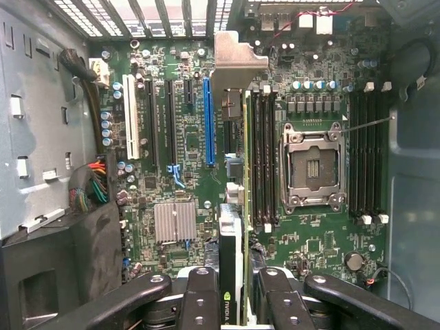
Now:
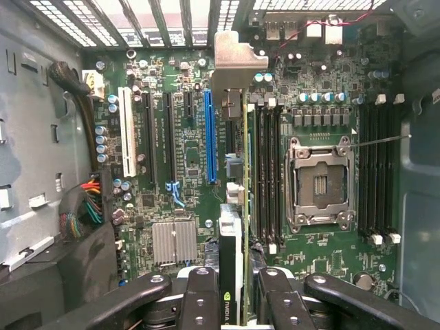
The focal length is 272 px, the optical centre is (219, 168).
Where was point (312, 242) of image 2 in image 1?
[305, 223]
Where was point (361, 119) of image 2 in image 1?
[351, 106]
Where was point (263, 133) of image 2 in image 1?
[259, 119]
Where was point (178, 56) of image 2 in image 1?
[178, 46]
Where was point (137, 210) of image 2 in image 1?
[139, 192]
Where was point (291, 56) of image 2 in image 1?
[284, 46]
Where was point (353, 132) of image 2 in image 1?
[344, 118]
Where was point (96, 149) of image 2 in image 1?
[102, 133]
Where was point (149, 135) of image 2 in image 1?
[151, 121]
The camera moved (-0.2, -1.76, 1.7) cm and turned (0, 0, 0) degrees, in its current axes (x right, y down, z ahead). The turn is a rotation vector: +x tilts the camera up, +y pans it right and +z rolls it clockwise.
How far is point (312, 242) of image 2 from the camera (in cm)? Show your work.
Same point in image 1: (305, 223)
Lens distortion: small
Without the rotation = (305, 223) rotated by (0, 0, 0) degrees = (305, 223)
Disparity in y = 223 - 242 = -19 px
Pixels from centre = 223 - 168 = 55 px
Depth = (focal length · move down - pixels from centre · move ahead) / disparity = (272 · (-1.76) - 55 · 1.7) / (-19) = (-478.72 - 93.5) / (-19) = -572.22 / (-19) = 30.1 cm
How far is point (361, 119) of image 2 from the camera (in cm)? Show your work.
Same point in image 1: (351, 106)
Lens distortion: small
Without the rotation = (351, 106) rotated by (0, 0, 0) degrees = (351, 106)
Disparity in y = 106 - 119 = -13 px
Pixels from centre = 106 - 168 = -62 px
Depth = (focal length · move down - pixels from centre · move ahead) / disparity = (272 · (-1.76) - (-62) · 1.7) / (-13) = (-478.72 - (-105.4)) / (-13) = -373.32 / (-13) = 28.7 cm
